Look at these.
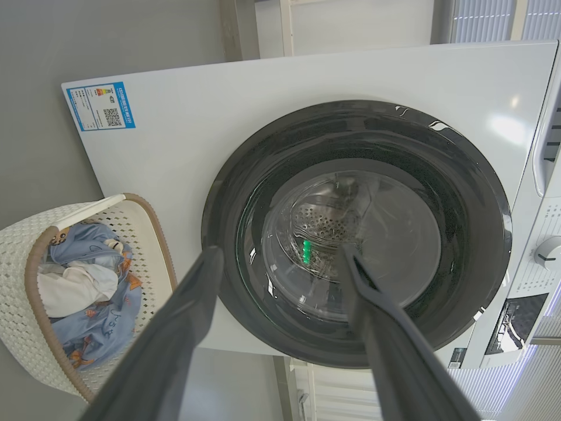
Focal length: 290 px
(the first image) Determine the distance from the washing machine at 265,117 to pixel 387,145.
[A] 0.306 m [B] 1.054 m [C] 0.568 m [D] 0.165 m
[D]
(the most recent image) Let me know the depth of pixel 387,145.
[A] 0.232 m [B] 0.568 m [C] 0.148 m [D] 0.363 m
[D]
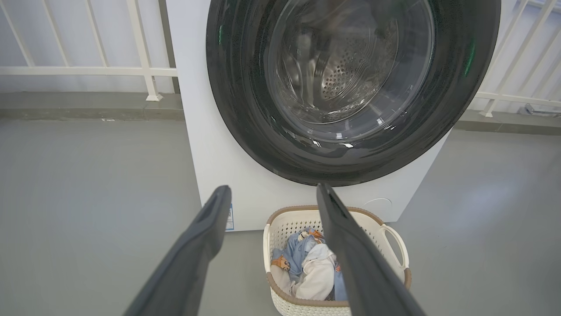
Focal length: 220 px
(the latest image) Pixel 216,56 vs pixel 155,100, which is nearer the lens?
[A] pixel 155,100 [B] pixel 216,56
[B]
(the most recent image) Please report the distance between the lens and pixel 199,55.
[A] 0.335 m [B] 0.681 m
[A]
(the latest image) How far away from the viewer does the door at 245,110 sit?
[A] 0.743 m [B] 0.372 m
[B]
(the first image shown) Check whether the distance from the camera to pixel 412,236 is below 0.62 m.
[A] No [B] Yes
[B]
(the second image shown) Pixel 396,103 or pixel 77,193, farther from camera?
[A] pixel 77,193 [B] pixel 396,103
[A]
